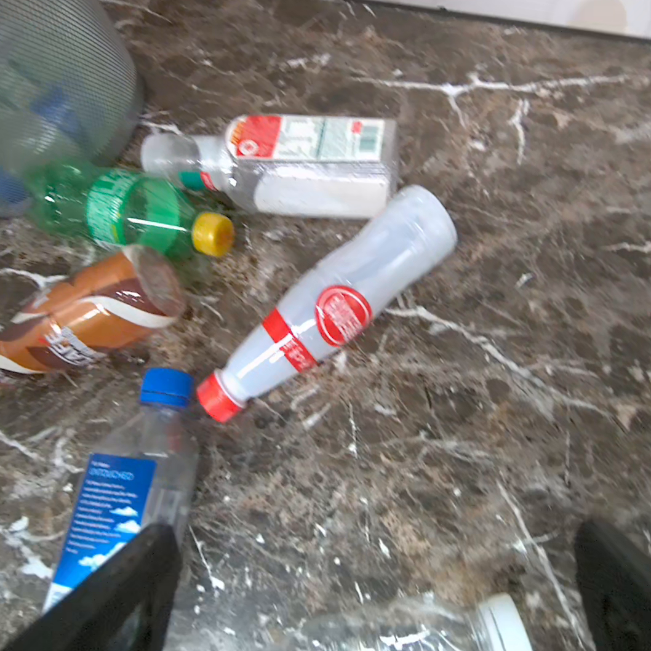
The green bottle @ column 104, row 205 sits 306 millimetres from the gripper's fingertips.
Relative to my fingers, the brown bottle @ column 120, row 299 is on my left.
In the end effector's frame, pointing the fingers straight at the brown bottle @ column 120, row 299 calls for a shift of 168 millimetres left and 28 millimetres down.
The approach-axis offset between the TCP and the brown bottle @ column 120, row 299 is 180 millimetres.
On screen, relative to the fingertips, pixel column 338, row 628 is lower.
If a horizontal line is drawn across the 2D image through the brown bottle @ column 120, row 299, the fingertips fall below it.
